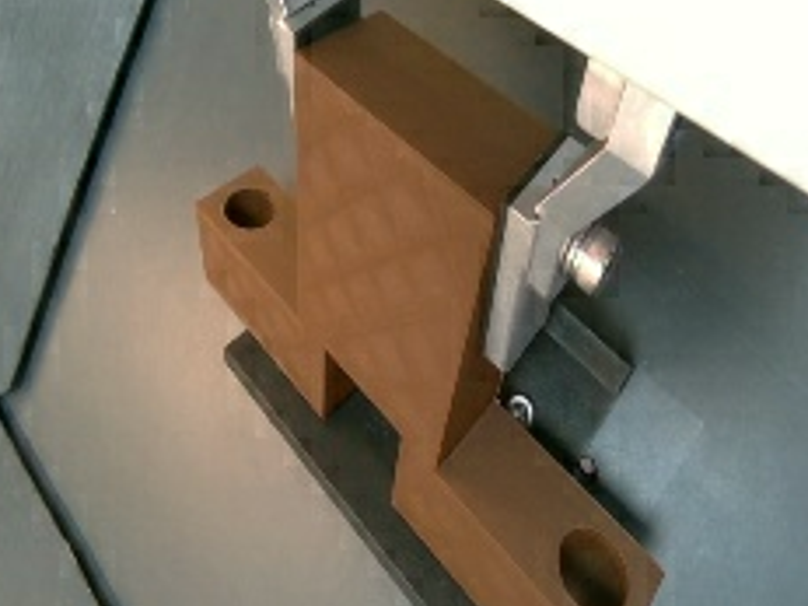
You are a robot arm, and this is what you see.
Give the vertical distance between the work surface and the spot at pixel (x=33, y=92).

About 30 mm.

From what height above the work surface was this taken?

About 202 mm.

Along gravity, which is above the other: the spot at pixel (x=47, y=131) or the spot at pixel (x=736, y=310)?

The spot at pixel (x=47, y=131).

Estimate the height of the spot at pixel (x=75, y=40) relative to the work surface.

About 23 mm.

